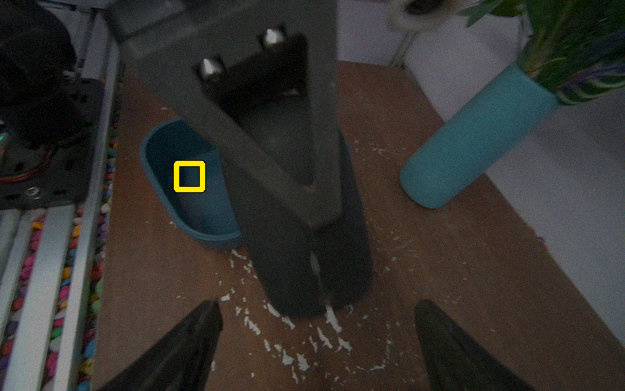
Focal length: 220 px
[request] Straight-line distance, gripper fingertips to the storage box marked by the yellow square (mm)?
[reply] Distance from the fingertips to the storage box marked by the yellow square: 274 mm.
